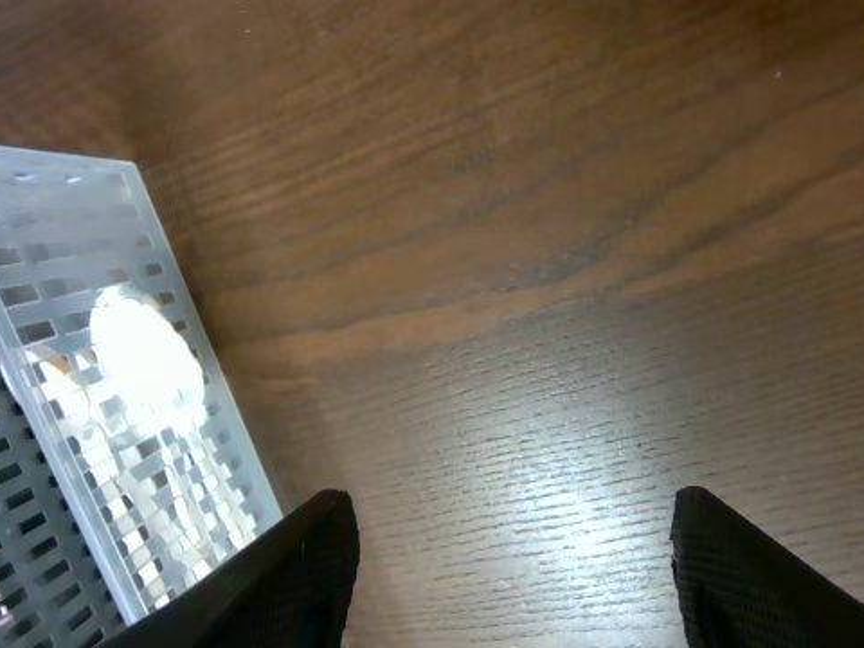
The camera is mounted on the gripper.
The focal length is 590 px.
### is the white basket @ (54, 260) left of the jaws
yes

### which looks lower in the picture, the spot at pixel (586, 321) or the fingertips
the fingertips

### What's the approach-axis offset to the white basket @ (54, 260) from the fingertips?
12.9 cm

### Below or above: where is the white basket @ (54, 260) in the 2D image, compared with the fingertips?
above

